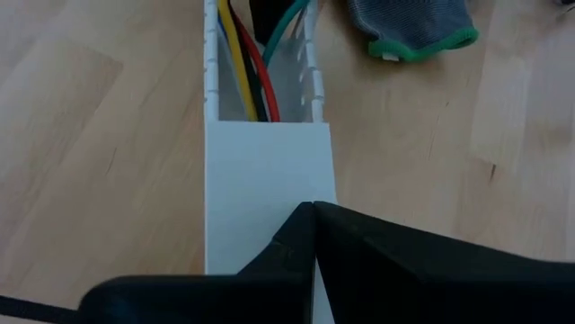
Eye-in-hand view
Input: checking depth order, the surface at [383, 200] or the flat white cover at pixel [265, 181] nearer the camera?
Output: The flat white cover at pixel [265, 181]
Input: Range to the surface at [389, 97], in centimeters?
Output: Approximately 18 cm
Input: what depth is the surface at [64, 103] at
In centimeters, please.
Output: Approximately 14 cm
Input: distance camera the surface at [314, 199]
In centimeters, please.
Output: Approximately 11 cm
